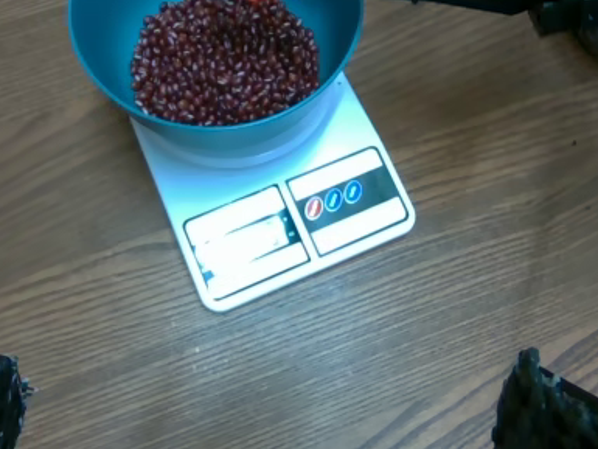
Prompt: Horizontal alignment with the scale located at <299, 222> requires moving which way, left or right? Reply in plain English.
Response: To reach the scale located at <299, 222>, the hand has to go right.

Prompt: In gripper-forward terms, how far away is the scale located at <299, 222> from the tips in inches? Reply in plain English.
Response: Measured along the approach axis, the fingertips are short of the scale located at <299, 222> by 8.7 inches.

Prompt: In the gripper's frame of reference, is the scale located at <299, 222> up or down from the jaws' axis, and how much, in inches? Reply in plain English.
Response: The TCP, moving up or down in the gripper's frame to center on the scale located at <299, 222>, needs to go 3.2 inches down.

